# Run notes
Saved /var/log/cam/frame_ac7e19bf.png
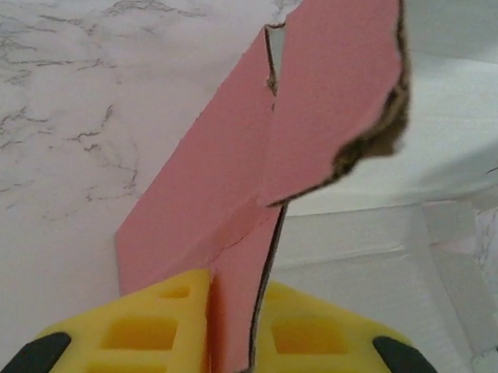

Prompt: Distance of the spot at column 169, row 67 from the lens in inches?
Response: 8.9 inches

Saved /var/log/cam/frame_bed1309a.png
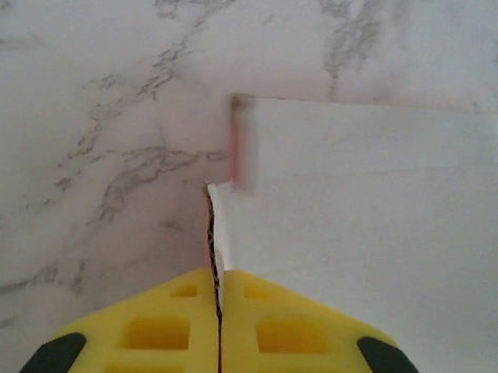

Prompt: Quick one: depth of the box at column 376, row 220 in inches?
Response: 7.6 inches

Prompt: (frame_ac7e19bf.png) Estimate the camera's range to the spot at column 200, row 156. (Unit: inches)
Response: 4.2 inches

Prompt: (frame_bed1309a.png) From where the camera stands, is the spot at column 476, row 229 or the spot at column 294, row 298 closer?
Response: the spot at column 294, row 298

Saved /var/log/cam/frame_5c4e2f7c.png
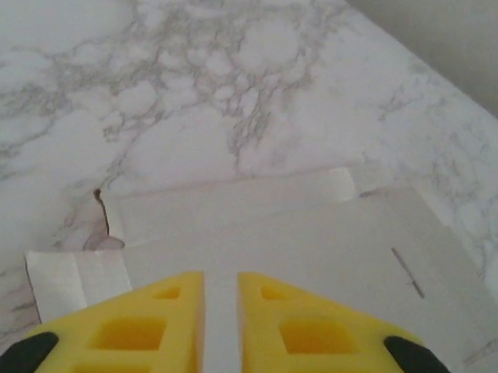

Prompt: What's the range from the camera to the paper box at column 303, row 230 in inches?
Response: 11.3 inches

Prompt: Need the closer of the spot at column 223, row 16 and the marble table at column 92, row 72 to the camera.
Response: the marble table at column 92, row 72

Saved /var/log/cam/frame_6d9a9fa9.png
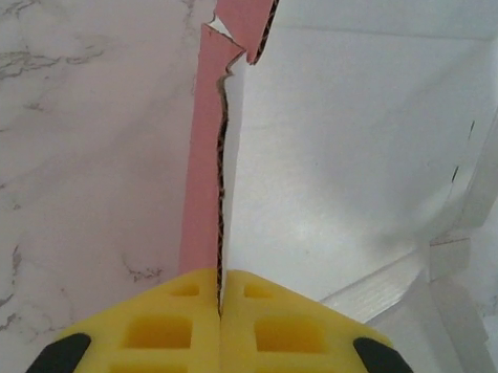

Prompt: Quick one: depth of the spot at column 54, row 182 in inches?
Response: 6.5 inches

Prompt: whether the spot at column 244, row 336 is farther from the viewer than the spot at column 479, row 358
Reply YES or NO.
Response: NO

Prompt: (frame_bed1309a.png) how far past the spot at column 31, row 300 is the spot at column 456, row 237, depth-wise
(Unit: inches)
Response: 4.8 inches

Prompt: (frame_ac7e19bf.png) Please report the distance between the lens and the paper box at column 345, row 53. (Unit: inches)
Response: 2.4 inches

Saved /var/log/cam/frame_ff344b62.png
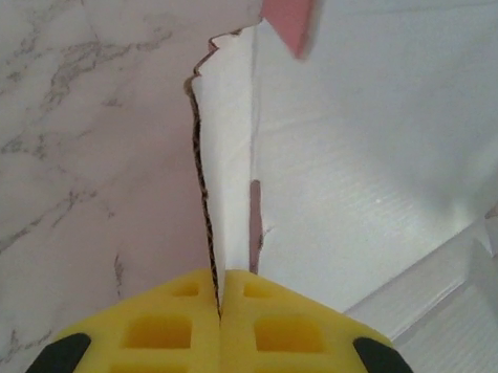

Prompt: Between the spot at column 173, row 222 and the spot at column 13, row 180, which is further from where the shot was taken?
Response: the spot at column 173, row 222

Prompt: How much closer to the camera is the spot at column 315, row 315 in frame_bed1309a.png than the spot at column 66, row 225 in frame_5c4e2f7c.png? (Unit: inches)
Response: 5.4 inches

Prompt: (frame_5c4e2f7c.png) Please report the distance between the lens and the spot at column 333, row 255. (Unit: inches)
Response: 11.3 inches

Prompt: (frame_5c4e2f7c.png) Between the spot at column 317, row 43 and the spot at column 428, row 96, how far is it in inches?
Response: 6.1 inches

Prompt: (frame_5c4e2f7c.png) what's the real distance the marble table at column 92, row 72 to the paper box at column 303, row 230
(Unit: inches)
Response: 7.2 inches

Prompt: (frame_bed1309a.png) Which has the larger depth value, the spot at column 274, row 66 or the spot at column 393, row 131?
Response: the spot at column 393, row 131

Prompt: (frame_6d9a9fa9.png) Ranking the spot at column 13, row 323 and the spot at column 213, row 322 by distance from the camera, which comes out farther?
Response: the spot at column 13, row 323

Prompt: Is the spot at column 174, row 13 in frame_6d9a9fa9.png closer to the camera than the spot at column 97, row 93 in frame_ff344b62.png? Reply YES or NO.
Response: NO

